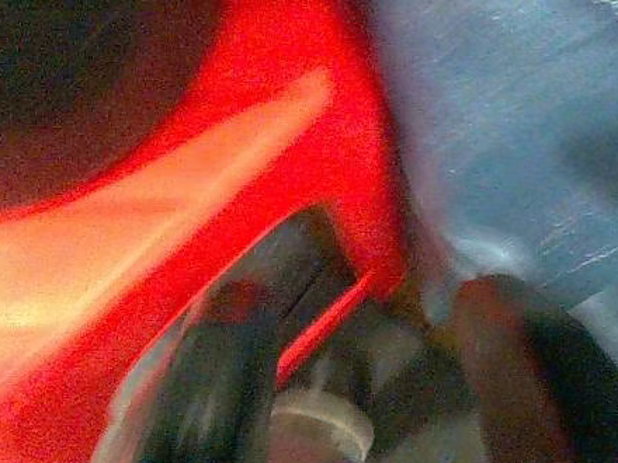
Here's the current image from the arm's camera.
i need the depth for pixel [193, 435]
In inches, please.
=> Looks like 2.4 in.
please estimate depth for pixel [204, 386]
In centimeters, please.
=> It's roughly 6.6 cm from the lens.
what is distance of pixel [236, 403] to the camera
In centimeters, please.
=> That's 6.6 cm.
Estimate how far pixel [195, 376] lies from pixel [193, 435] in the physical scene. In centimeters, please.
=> Around 0.8 cm.
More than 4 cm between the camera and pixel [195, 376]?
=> Yep.
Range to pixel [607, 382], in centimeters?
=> Estimated at 6.3 cm.
